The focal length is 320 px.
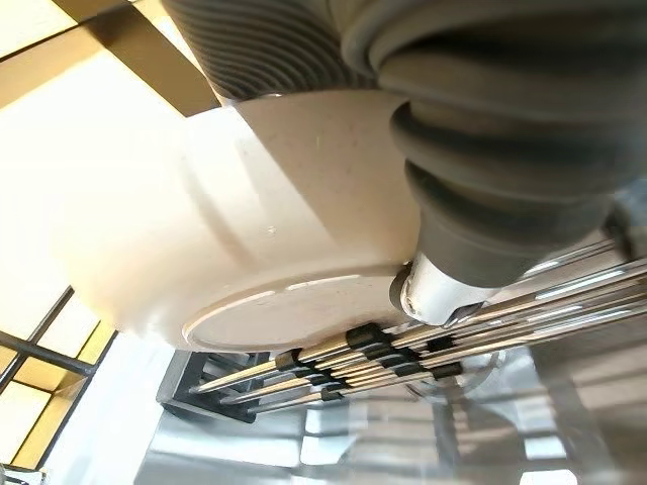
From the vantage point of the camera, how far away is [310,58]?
7.4 centimetres

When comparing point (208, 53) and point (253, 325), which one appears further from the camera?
point (253, 325)

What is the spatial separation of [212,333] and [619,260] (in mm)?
189

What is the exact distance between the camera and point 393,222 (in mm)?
102

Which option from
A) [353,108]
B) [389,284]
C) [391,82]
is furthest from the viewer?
[389,284]

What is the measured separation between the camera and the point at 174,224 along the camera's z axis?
102 millimetres

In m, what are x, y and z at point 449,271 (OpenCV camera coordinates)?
(0.032, 0.003, 0.085)

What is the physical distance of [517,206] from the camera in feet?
0.199

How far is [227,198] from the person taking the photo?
9.7 centimetres

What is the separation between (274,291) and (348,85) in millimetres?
72

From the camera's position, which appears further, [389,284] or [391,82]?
[389,284]

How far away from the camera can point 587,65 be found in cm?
4.2

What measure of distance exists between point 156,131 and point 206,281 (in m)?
0.051

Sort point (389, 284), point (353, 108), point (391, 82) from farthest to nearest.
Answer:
point (389, 284), point (353, 108), point (391, 82)

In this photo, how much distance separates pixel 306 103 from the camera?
0.276 feet

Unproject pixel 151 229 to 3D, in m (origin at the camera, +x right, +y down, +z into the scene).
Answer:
(-0.059, -0.010, 0.105)

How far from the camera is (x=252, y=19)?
0.066m

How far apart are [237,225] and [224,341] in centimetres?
8.8

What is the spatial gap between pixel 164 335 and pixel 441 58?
15.1 cm

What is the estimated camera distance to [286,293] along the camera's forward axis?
12.2 cm

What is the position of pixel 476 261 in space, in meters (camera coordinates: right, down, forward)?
(0.035, 0.000, 0.077)

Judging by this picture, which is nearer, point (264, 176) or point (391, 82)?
point (391, 82)
